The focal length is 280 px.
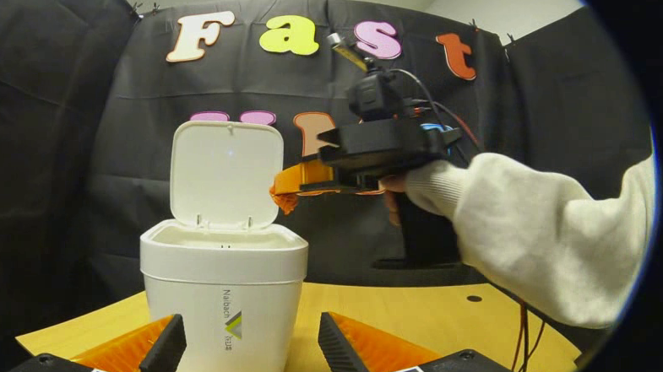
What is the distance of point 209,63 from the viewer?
0.812 meters

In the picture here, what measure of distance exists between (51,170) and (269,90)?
0.789 meters

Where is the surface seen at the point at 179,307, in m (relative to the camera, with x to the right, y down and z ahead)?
(-0.153, 0.152, 0.225)

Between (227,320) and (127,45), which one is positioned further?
(127,45)

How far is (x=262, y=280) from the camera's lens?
26.1 cm

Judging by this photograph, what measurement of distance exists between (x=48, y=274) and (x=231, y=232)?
2.382 ft

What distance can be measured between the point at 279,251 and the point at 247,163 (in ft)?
0.723

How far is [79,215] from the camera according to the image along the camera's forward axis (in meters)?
0.629

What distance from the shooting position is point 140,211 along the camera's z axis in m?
0.769

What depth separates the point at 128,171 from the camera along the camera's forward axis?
2.460 feet

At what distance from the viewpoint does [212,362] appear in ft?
0.804

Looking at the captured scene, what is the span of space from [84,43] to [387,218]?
50.14 inches

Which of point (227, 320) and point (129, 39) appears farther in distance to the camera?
point (129, 39)

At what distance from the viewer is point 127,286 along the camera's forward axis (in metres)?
0.756

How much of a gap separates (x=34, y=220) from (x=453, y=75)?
1.541 m

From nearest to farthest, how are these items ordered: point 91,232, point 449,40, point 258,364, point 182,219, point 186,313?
1. point 186,313
2. point 258,364
3. point 182,219
4. point 91,232
5. point 449,40

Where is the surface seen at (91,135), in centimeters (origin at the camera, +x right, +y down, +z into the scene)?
(-83.6, -22.2, 65.3)

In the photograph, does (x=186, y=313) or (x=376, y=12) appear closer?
(x=186, y=313)

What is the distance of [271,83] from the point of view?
844mm

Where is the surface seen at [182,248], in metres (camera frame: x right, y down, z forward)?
(-0.143, 0.071, 0.224)

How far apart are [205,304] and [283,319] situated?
0.098m

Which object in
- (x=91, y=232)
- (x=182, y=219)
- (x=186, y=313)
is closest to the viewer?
(x=186, y=313)

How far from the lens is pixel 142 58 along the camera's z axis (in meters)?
0.756
